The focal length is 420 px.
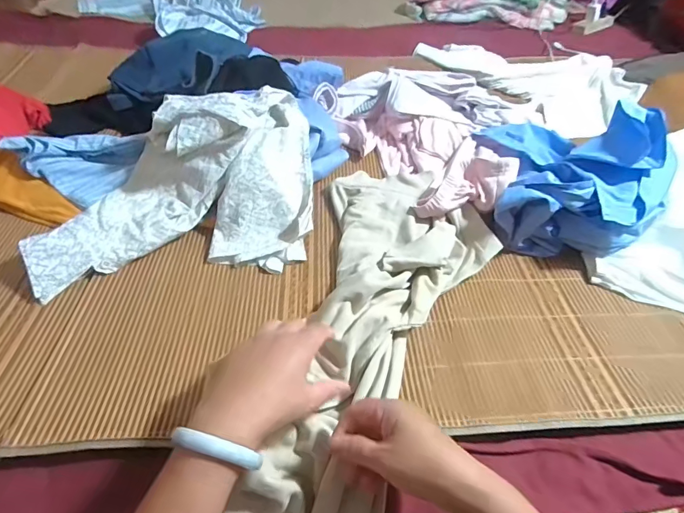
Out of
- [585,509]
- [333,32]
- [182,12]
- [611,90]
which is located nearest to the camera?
[585,509]

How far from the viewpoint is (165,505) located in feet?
0.981

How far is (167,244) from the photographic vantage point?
0.623 meters

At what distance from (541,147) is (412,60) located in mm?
512

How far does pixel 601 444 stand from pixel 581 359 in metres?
0.103

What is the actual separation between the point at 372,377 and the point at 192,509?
0.714ft

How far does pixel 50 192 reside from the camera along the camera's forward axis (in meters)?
0.662

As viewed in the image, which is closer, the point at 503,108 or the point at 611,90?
the point at 503,108

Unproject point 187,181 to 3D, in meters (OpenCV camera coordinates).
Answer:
(-0.233, -0.114, 0.640)

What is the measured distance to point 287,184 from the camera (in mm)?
647

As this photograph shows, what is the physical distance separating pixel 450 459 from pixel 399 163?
599mm

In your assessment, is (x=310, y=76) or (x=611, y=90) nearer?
(x=310, y=76)

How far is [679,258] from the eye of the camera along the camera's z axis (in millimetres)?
609

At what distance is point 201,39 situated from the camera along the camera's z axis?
34.25 inches

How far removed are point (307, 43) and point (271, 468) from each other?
47.78 inches

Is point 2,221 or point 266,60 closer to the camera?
point 2,221

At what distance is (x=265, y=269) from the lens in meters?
0.609

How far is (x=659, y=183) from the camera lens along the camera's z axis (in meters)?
0.645

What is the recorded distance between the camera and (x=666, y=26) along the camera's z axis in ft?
4.326

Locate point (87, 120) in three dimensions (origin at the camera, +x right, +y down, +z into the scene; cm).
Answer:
(-51.4, -27.5, 86.0)

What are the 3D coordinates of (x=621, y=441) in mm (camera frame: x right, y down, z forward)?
(307, 203, 459)

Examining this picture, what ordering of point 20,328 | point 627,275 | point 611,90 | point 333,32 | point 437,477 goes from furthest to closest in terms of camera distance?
point 333,32 → point 611,90 → point 627,275 → point 20,328 → point 437,477

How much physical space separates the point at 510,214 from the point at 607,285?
173mm
